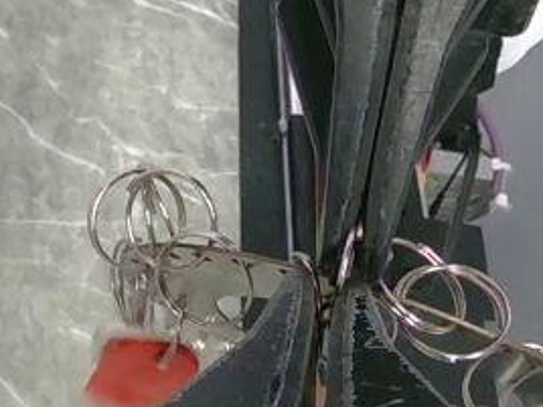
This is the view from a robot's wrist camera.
Prompt: Determine whether point 173,104 is positioned at a distance of less than 8 in from the camera. Reply YES or NO.
Response: NO.

Prompt: Which is nearer to the camera, would you say: point 187,397 or point 448,11?
Response: Point 187,397.

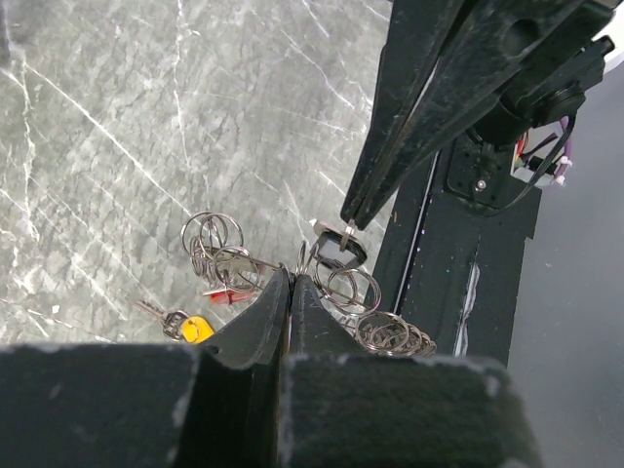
Prompt: Determine whether point 178,133 is positioned at a distance of less than 8.3 in from the camera. Reply YES or NO.
Response: NO.

Prompt: Which is nearer to the camera, would you say: point 451,18 or point 338,143?
Response: Point 451,18.

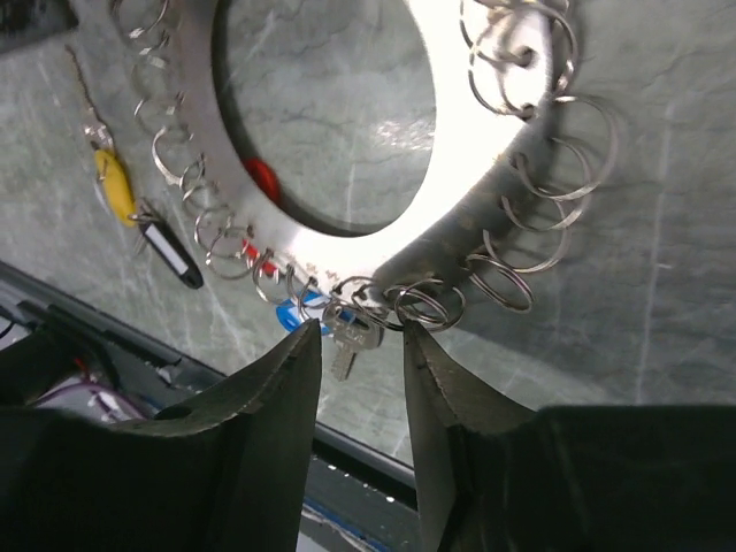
Prompt: Determine whether point 511,409 is positioned at a distance of less than 6 in from the camera. Reply YES or NO.
Response: YES.

Prompt: Which is nearer to the camera, would you say: point 554,53 or point 282,322?
Response: Point 554,53.

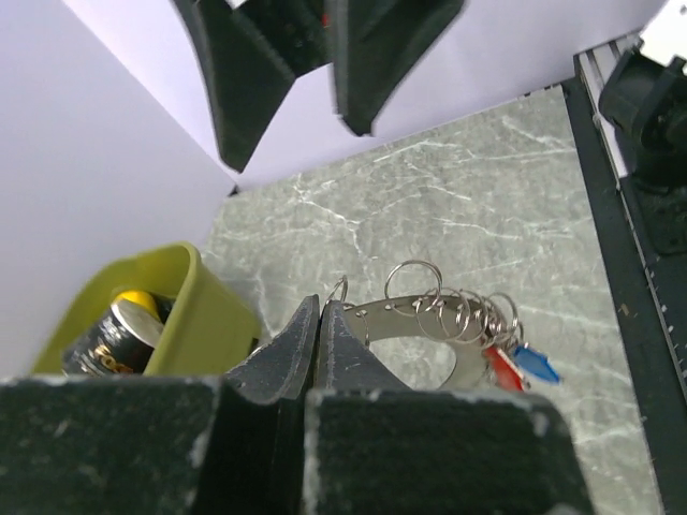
Prompt: Determine whether point 245,265 is positioned at a distance of less than 20 in from the camera. Reply YES or NO.
Response: NO.

Prompt: Which is nearer to the camera, would you say: point 605,116 or point 474,166?
Response: Point 605,116.

